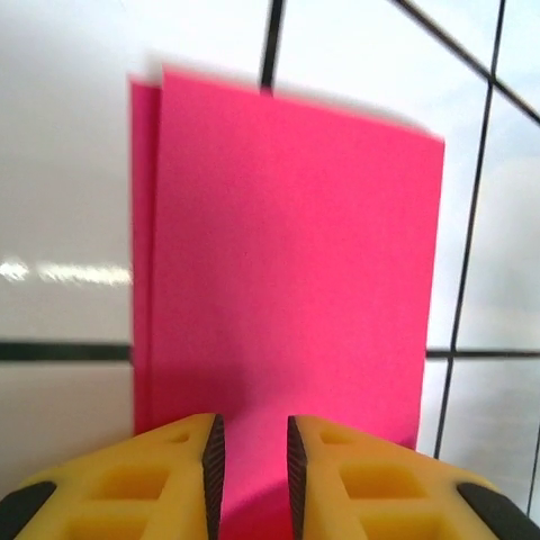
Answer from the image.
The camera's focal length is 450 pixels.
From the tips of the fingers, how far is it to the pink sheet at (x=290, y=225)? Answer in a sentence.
I'd put it at 4.8 cm.
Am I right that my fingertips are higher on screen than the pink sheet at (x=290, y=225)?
No.
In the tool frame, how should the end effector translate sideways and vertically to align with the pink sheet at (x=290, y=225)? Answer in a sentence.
Move 0.8 cm right and 3.5 cm up.
